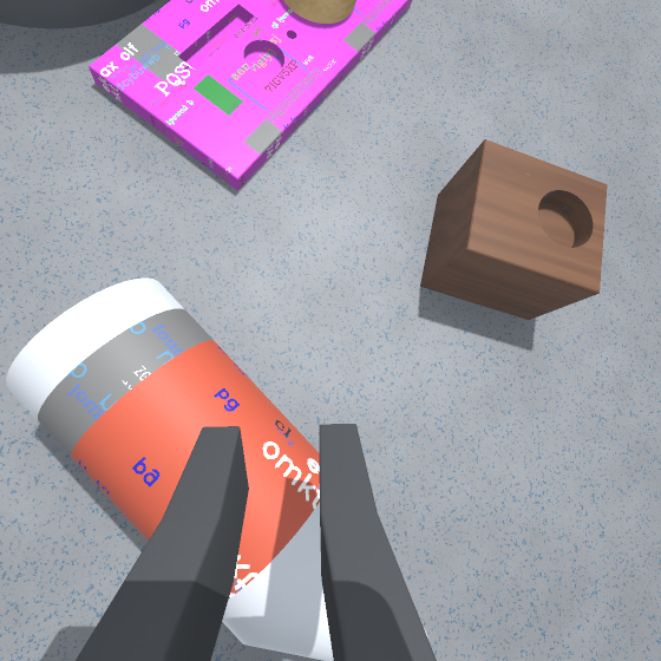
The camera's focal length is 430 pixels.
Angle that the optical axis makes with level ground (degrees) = 73 deg
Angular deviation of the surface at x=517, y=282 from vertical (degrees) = 0 deg
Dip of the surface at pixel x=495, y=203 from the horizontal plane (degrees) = 0 deg
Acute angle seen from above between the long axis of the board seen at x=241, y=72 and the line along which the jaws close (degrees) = 53 deg
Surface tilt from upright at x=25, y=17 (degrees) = 7 deg
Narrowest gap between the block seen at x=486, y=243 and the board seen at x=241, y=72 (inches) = 3.2 in
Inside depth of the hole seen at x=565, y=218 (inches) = 0.4 in
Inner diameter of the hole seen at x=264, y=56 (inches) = 0.8 in
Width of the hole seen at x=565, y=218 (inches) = 1.1 in
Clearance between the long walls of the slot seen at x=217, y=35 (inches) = 0.4 in
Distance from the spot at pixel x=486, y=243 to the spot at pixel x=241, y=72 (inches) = 5.9 in
